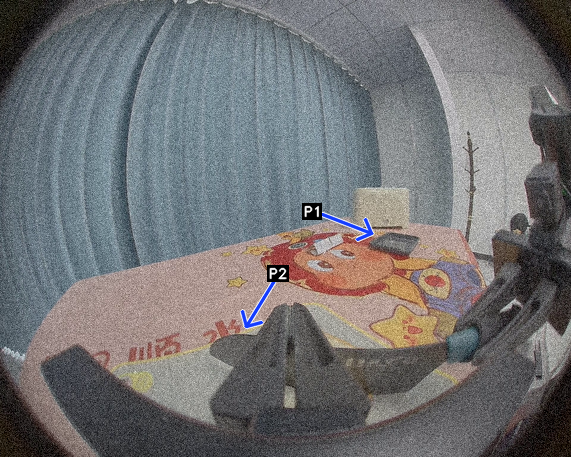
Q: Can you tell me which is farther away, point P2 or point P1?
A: Point P1
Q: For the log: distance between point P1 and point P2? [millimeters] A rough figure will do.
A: Approx. 496 millimetres
